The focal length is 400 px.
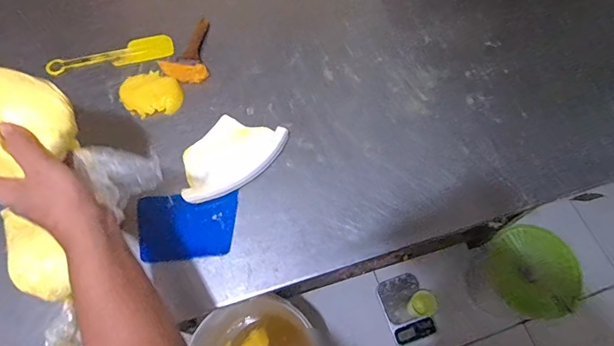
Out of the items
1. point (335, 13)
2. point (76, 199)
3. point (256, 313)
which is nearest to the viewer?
point (76, 199)

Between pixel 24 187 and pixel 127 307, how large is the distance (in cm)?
13.3

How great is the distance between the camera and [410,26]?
69.0 cm

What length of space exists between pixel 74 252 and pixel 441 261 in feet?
3.96

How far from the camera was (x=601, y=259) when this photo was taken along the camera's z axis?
1369 millimetres

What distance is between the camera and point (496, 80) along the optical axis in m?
0.63

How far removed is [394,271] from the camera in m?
1.35

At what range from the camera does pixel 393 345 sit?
4.251 ft

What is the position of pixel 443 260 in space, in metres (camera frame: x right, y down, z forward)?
(0.460, 0.295, 1.323)

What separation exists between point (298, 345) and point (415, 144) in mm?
912

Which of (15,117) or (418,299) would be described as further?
(418,299)

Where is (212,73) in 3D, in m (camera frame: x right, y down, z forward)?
(-0.155, -0.164, 0.652)

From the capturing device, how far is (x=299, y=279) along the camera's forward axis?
0.51 m

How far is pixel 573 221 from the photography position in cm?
141.9

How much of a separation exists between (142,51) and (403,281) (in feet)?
3.52

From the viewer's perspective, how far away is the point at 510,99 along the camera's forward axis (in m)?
0.62

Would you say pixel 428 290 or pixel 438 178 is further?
pixel 428 290

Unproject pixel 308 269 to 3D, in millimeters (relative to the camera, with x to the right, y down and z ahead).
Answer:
(2, 124, 511)

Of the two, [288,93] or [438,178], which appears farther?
[288,93]

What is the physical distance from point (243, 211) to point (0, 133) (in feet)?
0.91

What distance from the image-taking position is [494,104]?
2.008 ft

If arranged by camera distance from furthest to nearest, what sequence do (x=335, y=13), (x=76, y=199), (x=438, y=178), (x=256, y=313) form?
(x=256, y=313) > (x=335, y=13) > (x=438, y=178) > (x=76, y=199)

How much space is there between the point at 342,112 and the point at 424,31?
0.744 ft
